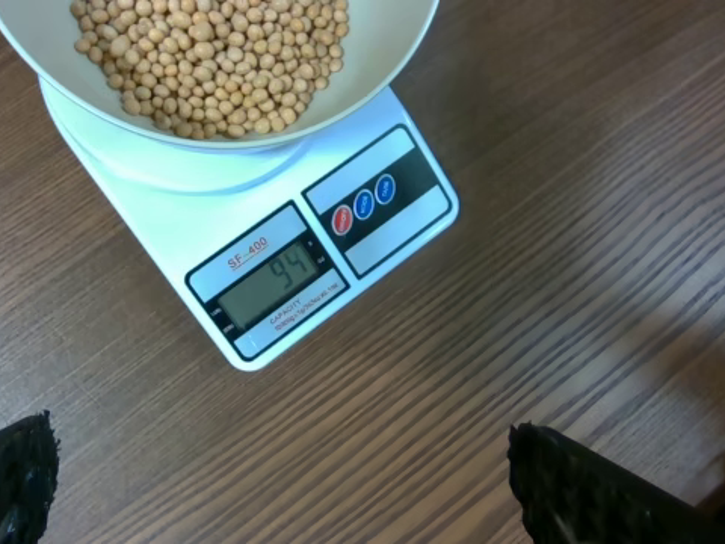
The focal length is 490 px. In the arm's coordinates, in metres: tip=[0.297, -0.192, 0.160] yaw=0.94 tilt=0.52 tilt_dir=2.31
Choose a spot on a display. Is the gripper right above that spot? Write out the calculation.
Display: at (289, 269)
Going straight down, the gripper lands at: (258, 353)
Gap right in the image ~ 0.015 m
Gap up in the image ~ 0.042 m
Image right, in the arm's axes = (cos(yaw), sin(yaw)) = (cos(0.94), sin(0.94)) = (0.590, 0.808)
Image up, in the arm's axes = (-sin(yaw), cos(yaw)) = (-0.808, 0.590)
Move = gap right * image right + gap up * image up = 0.015 * (0.590, 0.808) + 0.042 * (-0.808, 0.590) = (-0.025, 0.037) m
Goal = tip + move = (0.297, -0.192) + (-0.025, 0.037) = (0.272, -0.155) m
Length of the move = sqrt((-0.025)**2 + 0.037**2) = 0.045 m
Lined up (within 0.02 m)? 0.045 >= 0.02, so no
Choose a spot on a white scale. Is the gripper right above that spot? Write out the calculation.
White scale: at (275, 227)
Going straight down, the gripper lands at: (258, 353)
Gap right in the image ~ 0.008 m
Gap up in the image ~ 0.064 m
Image right, in the arm's axes = (cos(yaw), sin(yaw)) = (cos(0.94), sin(0.94)) = (0.590, 0.808)
Image up, in the arm's axes = (-sin(yaw), cos(yaw)) = (-0.808, 0.590)
Move = gap right * image right + gap up * image up = 0.008 * (0.590, 0.808) + 0.064 * (-0.808, 0.590) = (-0.047, 0.044) m
Goal = tip + move = (0.297, -0.192) + (-0.047, 0.044) = (0.250, -0.148) m
Length of the move = sqrt((-0.047)**2 + 0.044**2) = 0.064 m
Lined up (within 0.02 m)? 0.064 >= 0.02, so no
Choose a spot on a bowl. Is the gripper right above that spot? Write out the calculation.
Bowl: at (38, 23)
Going straight down, the gripper lands at: (258, 353)
Gap right in the image ~ -0.088 m
Gap up in the image ~ 0.133 m
Image right, in the arm's axes = (cos(yaw), sin(yaw)) = (cos(0.94), sin(0.94)) = (0.590, 0.808)
Image up, in the arm's axes = (-sin(yaw), cos(yaw)) = (-0.808, 0.590)
Move = gap right * image right + gap up * image up = -0.088 * (0.590, 0.808) + 0.133 * (-0.808, 0.590) = (-0.159, 0.007) m
Goal = tip + move = (0.297, -0.192) + (-0.159, 0.007) = (0.138, -0.185) m
Length of the move = sqrt((-0.159)**2 + 0.007**2) = 0.159 m
Lined up (within 0.02 m)? 0.159 >= 0.02, so no
